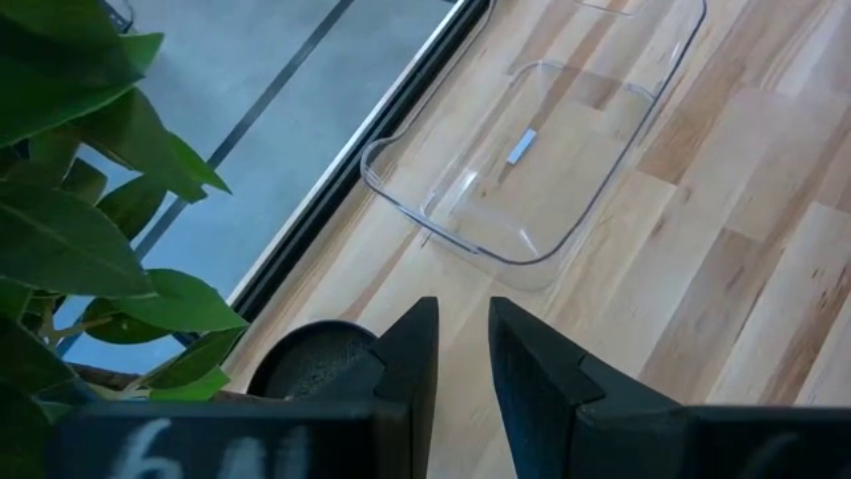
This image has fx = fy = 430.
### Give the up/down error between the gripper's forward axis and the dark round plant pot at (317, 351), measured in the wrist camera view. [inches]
down by 4.9

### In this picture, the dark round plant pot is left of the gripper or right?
left

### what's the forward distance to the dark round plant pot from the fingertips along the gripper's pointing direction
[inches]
6.6

